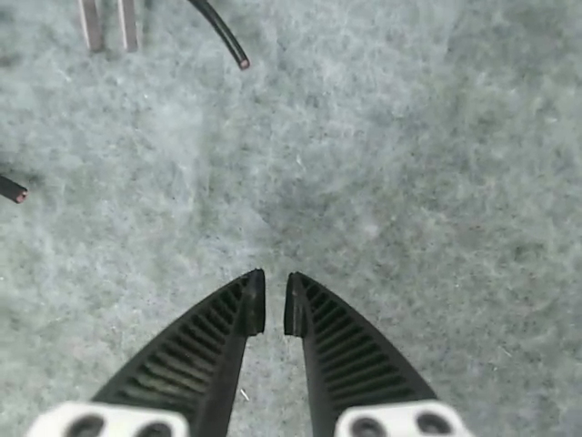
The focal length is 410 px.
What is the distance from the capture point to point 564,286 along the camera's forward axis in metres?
0.136

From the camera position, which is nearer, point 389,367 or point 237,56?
point 389,367

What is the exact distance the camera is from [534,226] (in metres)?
0.133

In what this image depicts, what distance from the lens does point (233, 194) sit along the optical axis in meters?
0.132

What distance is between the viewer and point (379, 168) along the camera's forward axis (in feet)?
0.429

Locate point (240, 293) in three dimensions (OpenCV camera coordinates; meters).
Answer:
(-0.017, 0.021, 0.115)

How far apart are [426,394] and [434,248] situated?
0.198 feet

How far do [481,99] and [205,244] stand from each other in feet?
0.323

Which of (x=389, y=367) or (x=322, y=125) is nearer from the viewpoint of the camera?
(x=389, y=367)

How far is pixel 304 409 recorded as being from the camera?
0.141 metres

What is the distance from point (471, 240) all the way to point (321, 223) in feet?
0.161

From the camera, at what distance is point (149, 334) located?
0.137 meters

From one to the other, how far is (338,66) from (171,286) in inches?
3.48

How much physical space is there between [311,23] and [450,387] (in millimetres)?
127

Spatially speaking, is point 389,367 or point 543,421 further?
point 543,421

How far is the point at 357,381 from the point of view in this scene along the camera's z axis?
86mm

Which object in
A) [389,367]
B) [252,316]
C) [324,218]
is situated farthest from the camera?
[324,218]

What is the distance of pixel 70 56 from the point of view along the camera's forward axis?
12.7cm

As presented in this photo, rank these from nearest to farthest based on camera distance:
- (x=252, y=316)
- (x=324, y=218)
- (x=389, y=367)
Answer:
(x=389, y=367)
(x=252, y=316)
(x=324, y=218)

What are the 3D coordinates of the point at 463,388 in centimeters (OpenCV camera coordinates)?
(5.5, 5.7, 14.0)

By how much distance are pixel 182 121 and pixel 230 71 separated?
0.022m

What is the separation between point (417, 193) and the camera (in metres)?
0.132

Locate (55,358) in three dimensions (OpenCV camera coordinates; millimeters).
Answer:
(-82, 47, 138)
